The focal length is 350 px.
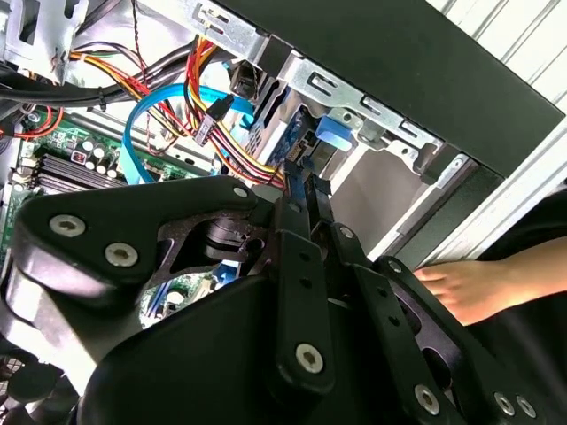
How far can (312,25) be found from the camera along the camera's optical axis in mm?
123

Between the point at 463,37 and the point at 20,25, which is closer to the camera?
the point at 463,37

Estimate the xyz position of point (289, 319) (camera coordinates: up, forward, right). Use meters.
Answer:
(-0.022, 0.070, 0.001)

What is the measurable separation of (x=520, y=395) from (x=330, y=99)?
0.114 meters

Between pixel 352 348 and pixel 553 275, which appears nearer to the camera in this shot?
pixel 352 348

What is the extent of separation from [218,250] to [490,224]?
426 mm

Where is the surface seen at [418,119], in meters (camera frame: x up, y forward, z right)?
(0.039, 0.148, 0.058)

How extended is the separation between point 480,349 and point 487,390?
1.5cm

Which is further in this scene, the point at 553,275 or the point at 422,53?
the point at 553,275

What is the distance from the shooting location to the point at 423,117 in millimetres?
148

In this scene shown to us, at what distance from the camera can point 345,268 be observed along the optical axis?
105 mm

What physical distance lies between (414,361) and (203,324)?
0.045 metres

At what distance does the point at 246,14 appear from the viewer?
0.388ft

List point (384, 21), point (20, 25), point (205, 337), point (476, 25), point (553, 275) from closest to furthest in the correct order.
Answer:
point (205, 337) < point (384, 21) < point (20, 25) < point (476, 25) < point (553, 275)

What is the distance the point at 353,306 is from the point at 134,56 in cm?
25.0

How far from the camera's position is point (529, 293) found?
0.444 meters

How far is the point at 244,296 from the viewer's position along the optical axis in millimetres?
80

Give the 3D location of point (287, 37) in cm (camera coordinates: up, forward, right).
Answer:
(6.2, 12.5, 0.2)

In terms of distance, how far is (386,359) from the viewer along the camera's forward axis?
0.072 m

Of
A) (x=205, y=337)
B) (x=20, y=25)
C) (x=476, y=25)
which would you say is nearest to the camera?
(x=205, y=337)

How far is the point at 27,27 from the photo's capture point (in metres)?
0.209

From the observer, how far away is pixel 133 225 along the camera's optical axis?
7.6 centimetres

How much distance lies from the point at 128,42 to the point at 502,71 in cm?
24.9
